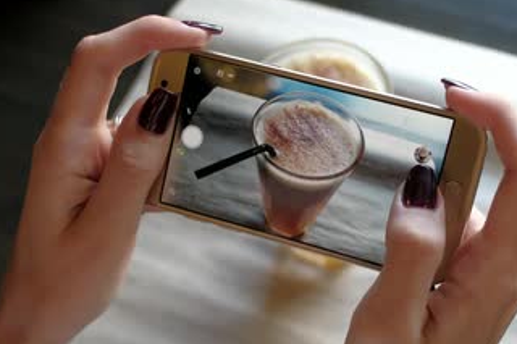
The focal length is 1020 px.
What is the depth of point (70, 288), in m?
0.431
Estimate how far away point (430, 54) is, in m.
0.580
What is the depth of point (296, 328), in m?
0.501
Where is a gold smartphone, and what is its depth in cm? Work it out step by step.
Location: (304, 155)
Endpoints: (168, 130), (475, 184)
Apparent span = sqrt((475 - 168)^2 + (184 - 130)^2) = 312 px
Real span: about 13.4 cm
Distance = focal length * real span / apparent span = 1020 * 13.4 / 312 = 43.8 cm
